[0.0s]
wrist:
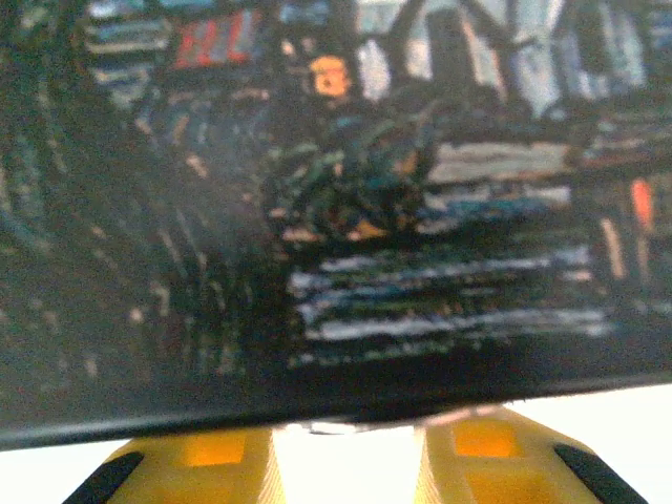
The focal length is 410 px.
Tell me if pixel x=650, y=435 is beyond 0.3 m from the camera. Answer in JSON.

{"estimate": false}

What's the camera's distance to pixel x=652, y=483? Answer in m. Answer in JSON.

{"estimate_m": 0.155}

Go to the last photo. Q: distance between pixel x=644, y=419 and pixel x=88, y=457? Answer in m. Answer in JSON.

{"estimate_m": 0.209}

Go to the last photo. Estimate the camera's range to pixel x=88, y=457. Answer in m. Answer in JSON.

{"estimate_m": 0.151}

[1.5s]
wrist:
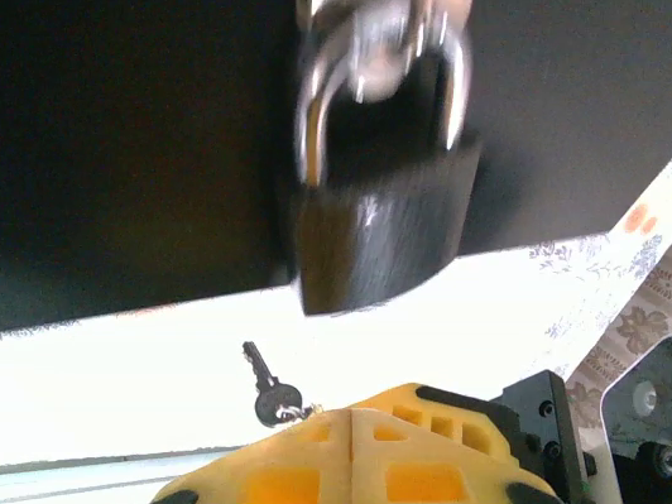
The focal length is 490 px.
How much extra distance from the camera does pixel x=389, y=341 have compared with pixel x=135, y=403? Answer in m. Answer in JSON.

{"estimate_m": 0.102}

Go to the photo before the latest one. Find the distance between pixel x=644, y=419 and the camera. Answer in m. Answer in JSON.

{"estimate_m": 0.153}

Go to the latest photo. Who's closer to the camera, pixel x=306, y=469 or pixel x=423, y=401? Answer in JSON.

{"estimate": "pixel x=306, y=469"}

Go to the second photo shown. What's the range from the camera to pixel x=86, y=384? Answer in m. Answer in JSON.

{"estimate_m": 0.294}

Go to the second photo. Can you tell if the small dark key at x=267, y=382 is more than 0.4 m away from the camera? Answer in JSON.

{"estimate": false}

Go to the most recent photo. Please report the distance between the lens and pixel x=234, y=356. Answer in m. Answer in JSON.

{"estimate_m": 0.342}

